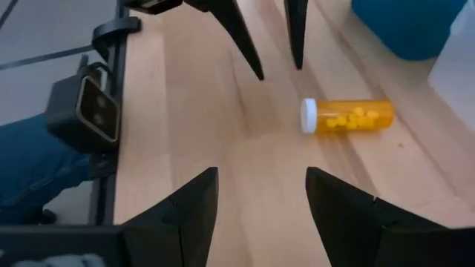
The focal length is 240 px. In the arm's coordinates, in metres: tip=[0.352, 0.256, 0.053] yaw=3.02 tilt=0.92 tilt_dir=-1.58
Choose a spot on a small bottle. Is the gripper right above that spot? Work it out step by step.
Small bottle: at (350, 115)
Spot straight below the gripper: (268, 210)
Gap right in the image ≈ 0.065 m
Gap up in the image ≈ 0.063 m
Image right, in the arm's axes = (cos(yaw), sin(yaw)) = (cos(3.02), sin(3.02)) = (-0.993, 0.121)
Image up, in the arm's axes = (-sin(yaw), cos(yaw)) = (-0.121, -0.993)
Move = gap right × image right + gap up × image up = 0.065 × (-0.993, 0.121) + 0.063 × (-0.121, -0.993) = (-0.072, -0.055) m
Target = tip + move = (0.352, 0.256) + (-0.072, -0.055) = (0.280, 0.201) m
Length of the move = √((-0.072)² + (-0.055)²) = 0.091 m
Lined up (within 0.02 m)? 0.091 ≥ 0.02, so no
